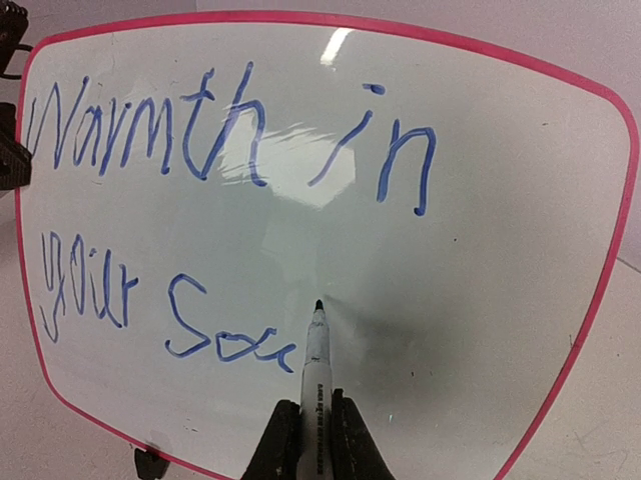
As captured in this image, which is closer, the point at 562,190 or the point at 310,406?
the point at 310,406

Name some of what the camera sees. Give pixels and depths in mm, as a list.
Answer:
- white marker (314, 366): 107 mm

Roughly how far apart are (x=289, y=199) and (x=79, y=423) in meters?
0.280

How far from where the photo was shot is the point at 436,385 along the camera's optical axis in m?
0.148

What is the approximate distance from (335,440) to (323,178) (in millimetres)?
96

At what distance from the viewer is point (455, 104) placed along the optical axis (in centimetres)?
11.8

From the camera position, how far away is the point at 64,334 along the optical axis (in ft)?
0.633

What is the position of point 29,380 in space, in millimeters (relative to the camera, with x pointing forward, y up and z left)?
(244, -139, 282)

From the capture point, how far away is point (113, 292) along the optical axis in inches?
6.76

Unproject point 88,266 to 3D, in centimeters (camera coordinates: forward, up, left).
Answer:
(17.2, -1.5, 13.0)

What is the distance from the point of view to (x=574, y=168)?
0.370 ft

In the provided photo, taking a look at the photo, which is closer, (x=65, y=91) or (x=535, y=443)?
(x=65, y=91)

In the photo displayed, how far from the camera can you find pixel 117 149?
15.1cm

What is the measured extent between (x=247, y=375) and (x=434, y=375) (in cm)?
9.2

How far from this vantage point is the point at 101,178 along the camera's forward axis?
6.15 inches

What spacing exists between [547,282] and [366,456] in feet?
0.373

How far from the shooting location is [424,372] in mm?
147

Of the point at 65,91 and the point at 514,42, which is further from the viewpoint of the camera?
the point at 65,91
